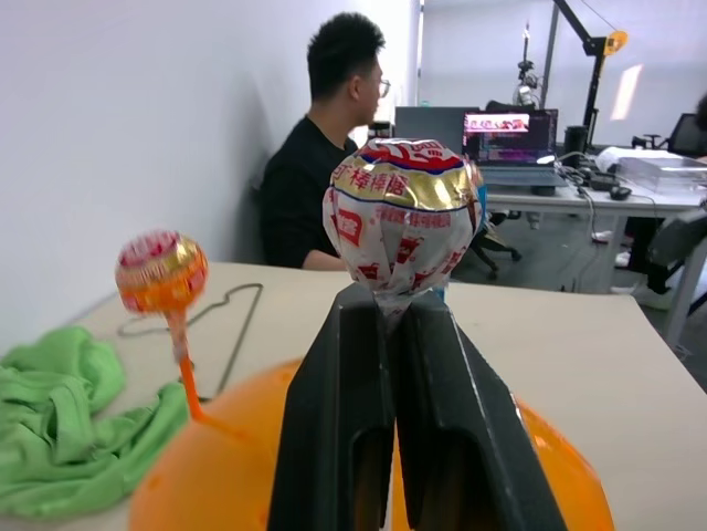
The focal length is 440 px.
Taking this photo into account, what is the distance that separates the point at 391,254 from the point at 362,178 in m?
0.017

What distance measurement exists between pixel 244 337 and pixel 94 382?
0.172 metres

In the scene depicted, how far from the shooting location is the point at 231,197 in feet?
3.185

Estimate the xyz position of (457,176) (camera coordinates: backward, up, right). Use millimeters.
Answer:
(-83, 17, 20)

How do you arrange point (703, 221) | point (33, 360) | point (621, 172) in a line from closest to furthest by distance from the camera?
point (703, 221)
point (33, 360)
point (621, 172)

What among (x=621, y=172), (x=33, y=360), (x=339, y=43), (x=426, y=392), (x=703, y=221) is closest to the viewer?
(x=426, y=392)

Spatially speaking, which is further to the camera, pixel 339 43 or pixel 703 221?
pixel 339 43

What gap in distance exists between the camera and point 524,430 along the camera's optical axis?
2.40 inches

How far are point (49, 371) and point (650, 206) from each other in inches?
59.95

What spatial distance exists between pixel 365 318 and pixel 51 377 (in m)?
0.491

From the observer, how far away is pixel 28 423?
391 mm

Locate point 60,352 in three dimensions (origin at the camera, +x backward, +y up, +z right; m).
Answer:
(-0.456, -0.090, -0.310)

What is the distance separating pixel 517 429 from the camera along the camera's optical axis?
61 mm

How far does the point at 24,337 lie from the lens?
0.506 m

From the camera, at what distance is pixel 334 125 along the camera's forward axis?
1127 millimetres

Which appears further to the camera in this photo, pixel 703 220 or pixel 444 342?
pixel 703 220

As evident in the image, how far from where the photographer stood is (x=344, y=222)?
0.271 feet

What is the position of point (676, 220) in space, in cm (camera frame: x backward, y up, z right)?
(-24.6, 2.7, 18.5)

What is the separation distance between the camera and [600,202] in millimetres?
1353

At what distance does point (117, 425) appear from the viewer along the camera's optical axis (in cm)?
41.0

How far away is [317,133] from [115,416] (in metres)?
0.856
